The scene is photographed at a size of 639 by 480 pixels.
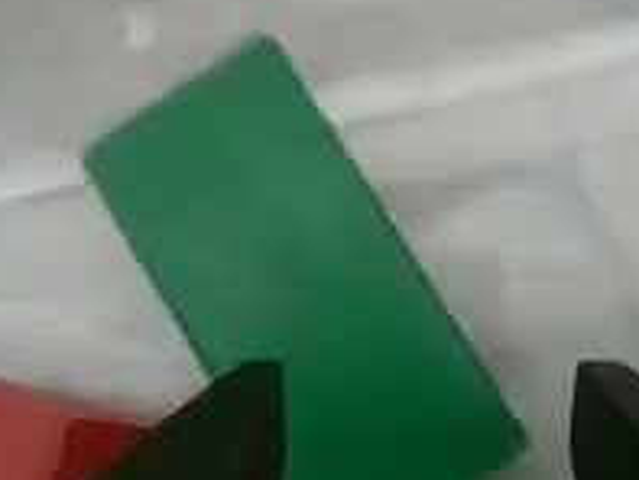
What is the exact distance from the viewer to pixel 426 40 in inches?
5.64

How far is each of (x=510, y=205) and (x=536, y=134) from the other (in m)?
0.010

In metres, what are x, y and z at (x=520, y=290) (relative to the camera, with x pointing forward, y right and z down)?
(0.140, 0.027, 0.007)

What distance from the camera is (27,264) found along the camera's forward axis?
144mm

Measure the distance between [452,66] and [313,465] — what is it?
0.057m

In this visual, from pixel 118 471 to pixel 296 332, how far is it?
46 mm

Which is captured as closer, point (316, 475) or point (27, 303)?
point (316, 475)

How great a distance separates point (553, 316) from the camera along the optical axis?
139 mm

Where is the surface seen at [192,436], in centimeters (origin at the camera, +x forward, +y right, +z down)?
(8.6, -1.0, 1.6)

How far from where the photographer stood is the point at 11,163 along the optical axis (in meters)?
0.145

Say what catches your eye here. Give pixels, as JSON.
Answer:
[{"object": "green block", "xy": [300, 342]}]

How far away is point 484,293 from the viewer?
0.459ft

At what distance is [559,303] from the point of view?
0.139m

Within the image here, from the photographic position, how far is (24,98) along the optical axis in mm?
146

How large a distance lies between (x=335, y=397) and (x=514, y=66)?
0.172 feet

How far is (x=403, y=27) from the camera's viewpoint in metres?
0.143
